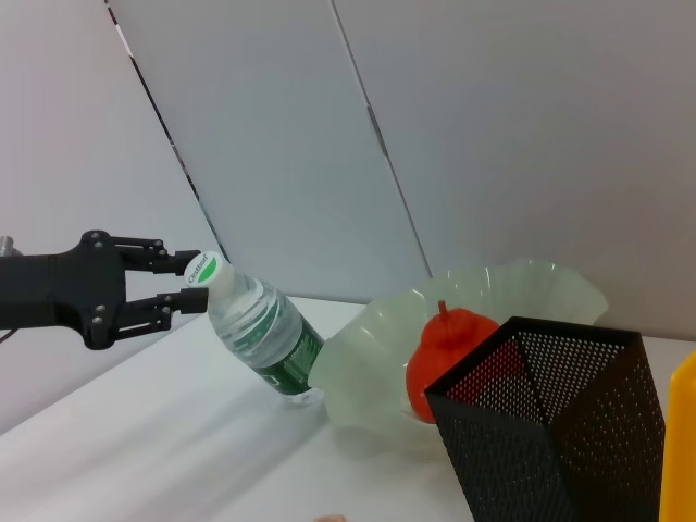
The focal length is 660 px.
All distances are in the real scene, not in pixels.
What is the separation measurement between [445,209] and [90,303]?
309 millimetres

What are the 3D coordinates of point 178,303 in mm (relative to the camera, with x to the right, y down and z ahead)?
(-119, 28, 444)

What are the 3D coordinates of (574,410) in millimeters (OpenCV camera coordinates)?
(86, 58, 261)

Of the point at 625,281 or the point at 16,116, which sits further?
the point at 16,116

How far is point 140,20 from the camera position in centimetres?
80.6

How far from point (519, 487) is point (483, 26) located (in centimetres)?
32.2

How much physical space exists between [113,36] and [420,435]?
2.245 ft

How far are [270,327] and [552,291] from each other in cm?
21.9

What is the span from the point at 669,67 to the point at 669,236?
0.373 ft

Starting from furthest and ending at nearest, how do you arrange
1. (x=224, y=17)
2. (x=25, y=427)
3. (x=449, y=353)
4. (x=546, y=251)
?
(x=25, y=427) > (x=224, y=17) > (x=546, y=251) > (x=449, y=353)

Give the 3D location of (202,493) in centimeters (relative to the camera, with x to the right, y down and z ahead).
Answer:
(-11.8, 17.8, 51.2)

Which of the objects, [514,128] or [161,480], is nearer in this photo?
[514,128]

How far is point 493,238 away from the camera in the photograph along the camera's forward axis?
1.846 feet

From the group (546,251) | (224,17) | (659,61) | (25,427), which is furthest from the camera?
(25,427)

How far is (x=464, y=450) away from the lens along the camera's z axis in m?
0.30

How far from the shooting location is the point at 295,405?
0.59 meters

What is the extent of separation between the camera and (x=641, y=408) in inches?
11.39

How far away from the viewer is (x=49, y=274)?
418 mm

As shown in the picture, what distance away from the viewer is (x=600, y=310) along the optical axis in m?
0.44

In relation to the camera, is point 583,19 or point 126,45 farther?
point 126,45

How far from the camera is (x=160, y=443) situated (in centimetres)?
61.7

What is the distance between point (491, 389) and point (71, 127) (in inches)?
26.99

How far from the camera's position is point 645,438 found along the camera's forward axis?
0.29 m
